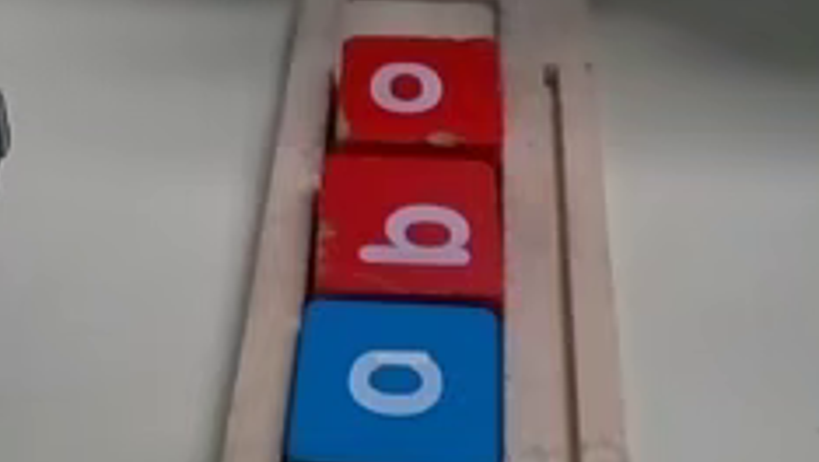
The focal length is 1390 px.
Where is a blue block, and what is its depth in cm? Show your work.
Location: (397, 383)
Edge pixels: (297, 383), (503, 391)
Apparent span = sqrt((503 - 297)^2 + (391 - 383)^2) = 206 px
Physical span: about 3.1 cm
Distance from the camera = focal length * physical span / apparent span = 1390 * 3.1 / 206 = 20.9 cm
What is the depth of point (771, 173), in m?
0.261
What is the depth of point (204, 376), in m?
0.222
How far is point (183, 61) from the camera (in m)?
0.284
